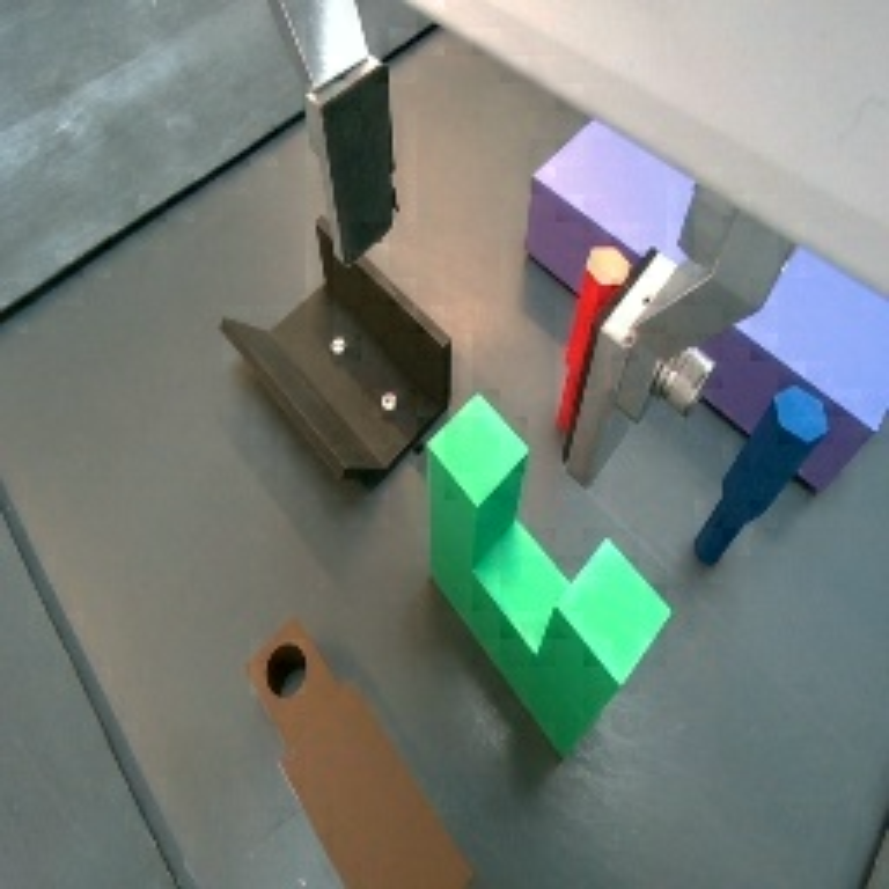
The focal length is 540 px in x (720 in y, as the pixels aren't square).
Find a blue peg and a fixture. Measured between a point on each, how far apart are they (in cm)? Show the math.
Blue peg: at (744, 470), depth ≈ 25.6 cm
Fixture: at (352, 366), depth ≈ 36.5 cm
Difference across the image ≈ 20.8 cm
Depth difference = 36.5 − 25.6 = 10.9 cm
Straight-line distance = √(difference across the image² + depth difference²) = √(20.8² + 10.9²) = 23.5 cm
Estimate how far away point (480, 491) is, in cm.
21.6
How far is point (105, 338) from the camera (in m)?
0.39
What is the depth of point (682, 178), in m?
0.37
